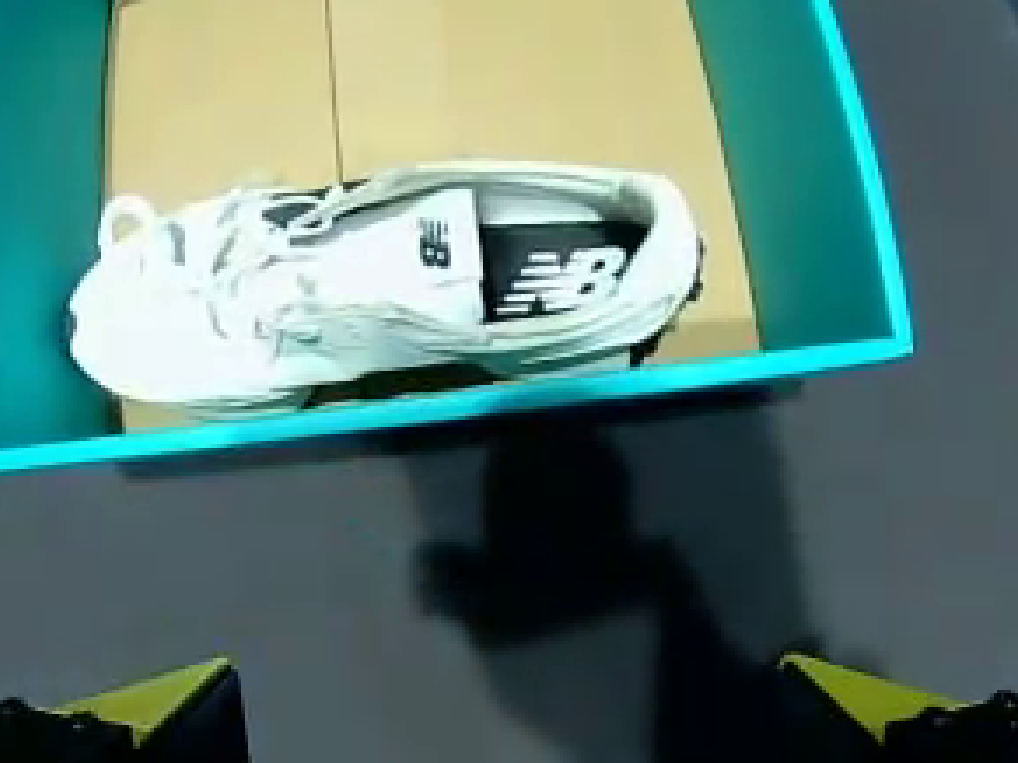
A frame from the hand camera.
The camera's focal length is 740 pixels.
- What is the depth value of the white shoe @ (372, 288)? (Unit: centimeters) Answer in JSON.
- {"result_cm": 27}
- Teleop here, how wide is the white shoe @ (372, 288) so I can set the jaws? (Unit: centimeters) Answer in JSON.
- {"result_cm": 8}
